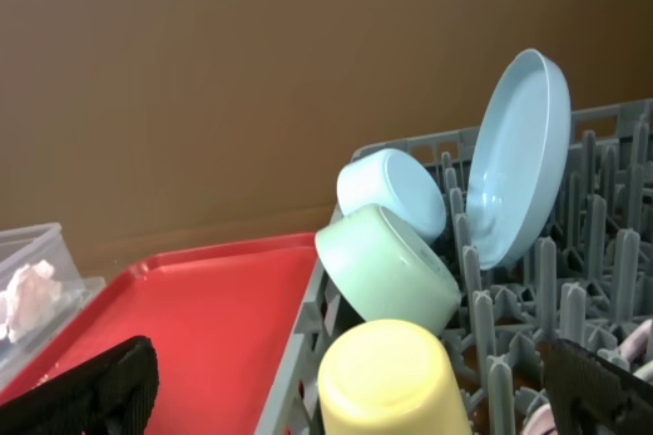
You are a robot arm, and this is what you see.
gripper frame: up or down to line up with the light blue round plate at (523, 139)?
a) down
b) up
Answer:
a
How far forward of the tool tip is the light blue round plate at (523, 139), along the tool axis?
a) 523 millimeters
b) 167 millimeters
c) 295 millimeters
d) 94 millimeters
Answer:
c
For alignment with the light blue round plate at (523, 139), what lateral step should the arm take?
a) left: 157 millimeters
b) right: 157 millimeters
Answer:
b
